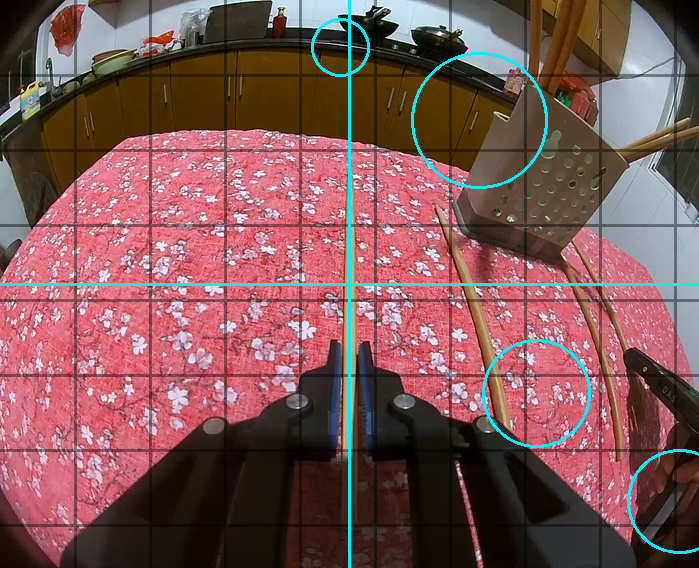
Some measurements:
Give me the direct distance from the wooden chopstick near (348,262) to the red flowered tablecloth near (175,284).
4.2 inches.
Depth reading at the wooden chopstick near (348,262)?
6.5 inches.
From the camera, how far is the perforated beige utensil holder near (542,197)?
6.9 inches.
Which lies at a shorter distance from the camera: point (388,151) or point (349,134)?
Point (388,151).
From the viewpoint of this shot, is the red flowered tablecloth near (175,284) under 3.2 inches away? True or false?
False.
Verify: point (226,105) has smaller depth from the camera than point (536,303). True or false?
False.
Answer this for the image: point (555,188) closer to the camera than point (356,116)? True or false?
True.
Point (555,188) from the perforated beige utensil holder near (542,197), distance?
0.6 inches.
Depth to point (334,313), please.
5.7 inches.
